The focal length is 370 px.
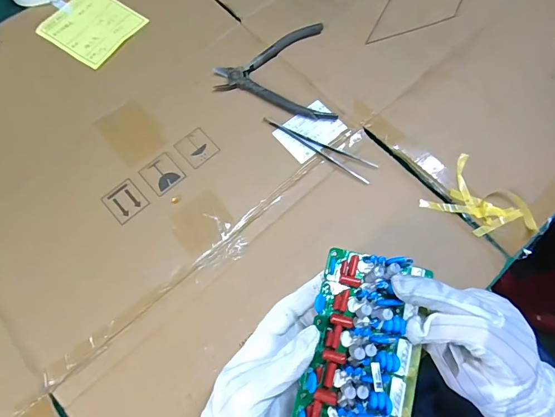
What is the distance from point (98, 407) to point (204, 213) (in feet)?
0.636

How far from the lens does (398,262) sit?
0.260 m

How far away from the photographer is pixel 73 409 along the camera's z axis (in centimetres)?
32.1

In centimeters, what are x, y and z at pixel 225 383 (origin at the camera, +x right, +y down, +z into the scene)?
(-3.6, 12.2, 25.9)

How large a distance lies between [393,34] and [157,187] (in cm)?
33.5

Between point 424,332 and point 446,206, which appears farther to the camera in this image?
point 446,206

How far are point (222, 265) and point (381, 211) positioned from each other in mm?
171

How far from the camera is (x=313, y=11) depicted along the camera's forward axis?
0.465 m

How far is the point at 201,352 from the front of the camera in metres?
0.336

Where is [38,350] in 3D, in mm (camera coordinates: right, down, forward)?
(-217, 129, 338)

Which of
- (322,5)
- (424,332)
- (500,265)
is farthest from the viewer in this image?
(322,5)

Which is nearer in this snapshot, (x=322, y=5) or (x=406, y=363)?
(x=406, y=363)

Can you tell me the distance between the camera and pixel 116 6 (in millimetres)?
472

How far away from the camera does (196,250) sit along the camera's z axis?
14.52 inches

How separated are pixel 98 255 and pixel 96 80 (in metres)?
0.215

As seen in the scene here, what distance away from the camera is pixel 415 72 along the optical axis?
17.26 inches

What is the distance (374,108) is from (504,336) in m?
0.270

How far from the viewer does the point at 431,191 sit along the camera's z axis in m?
0.386

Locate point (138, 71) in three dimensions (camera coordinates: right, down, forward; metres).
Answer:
(-0.167, -0.165, 0.447)

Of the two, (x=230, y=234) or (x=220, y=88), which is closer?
(x=230, y=234)

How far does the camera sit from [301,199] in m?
0.391

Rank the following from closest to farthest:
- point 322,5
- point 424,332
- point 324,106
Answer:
point 424,332
point 324,106
point 322,5

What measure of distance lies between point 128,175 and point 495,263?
1.257 feet
